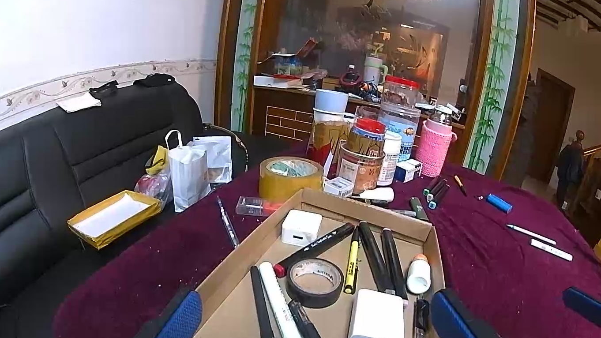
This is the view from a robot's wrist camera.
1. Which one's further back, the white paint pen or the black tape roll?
The black tape roll
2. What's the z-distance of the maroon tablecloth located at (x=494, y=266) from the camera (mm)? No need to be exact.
356 mm
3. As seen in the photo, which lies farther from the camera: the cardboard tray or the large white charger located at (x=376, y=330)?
The cardboard tray
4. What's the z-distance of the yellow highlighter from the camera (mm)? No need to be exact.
311 mm
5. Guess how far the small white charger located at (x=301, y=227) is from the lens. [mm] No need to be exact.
335 mm
